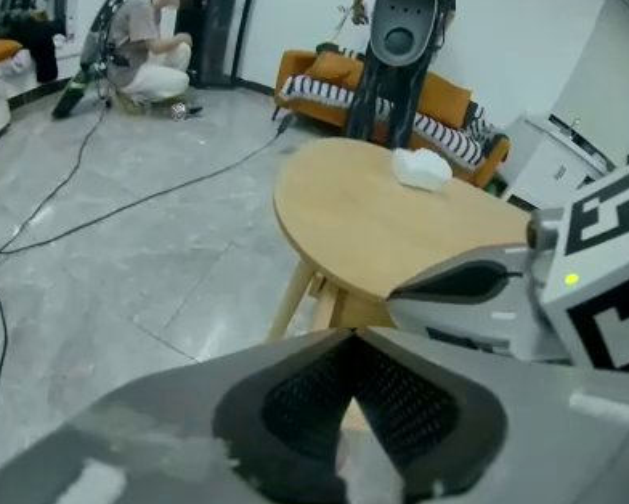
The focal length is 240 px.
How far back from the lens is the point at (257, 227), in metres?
0.930 m
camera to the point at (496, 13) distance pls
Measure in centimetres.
97.4 cm
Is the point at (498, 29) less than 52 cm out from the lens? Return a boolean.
false
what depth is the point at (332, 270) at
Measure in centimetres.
29.9 cm
